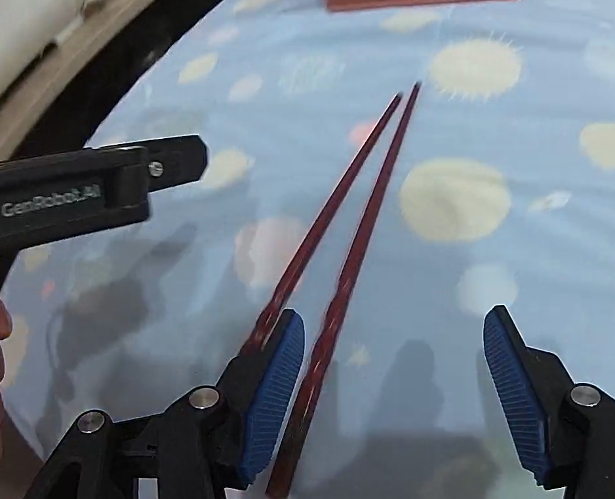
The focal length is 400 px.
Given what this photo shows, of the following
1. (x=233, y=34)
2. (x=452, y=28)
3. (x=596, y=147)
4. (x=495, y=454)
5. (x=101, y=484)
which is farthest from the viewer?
(x=233, y=34)

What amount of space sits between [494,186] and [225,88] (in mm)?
233

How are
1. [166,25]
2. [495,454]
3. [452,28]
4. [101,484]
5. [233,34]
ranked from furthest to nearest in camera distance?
1. [166,25]
2. [233,34]
3. [452,28]
4. [495,454]
5. [101,484]

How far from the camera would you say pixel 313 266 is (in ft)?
0.633

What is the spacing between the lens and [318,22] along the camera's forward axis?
329 millimetres

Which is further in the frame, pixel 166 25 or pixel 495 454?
pixel 166 25

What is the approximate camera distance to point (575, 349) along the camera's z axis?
128 mm

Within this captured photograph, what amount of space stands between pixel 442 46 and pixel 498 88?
0.209ft

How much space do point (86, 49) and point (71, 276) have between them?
0.912 feet

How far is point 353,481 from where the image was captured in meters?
0.137

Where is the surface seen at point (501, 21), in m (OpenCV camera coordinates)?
(0.138, -0.172, 0.243)

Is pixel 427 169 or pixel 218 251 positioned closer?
pixel 427 169

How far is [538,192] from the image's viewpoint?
0.168 meters

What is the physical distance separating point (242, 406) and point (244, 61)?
319 mm

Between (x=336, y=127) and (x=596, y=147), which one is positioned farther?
(x=336, y=127)

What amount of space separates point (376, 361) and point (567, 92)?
18.7 cm

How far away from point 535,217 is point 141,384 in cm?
21.3

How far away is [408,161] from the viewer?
20.6 cm

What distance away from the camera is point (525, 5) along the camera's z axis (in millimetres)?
247

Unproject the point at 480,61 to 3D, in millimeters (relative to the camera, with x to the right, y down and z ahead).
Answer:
(109, -123, 227)

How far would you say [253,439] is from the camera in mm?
78

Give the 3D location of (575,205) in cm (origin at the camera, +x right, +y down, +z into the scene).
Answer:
(12.2, -1.9, 15.7)

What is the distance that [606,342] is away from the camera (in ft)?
0.406
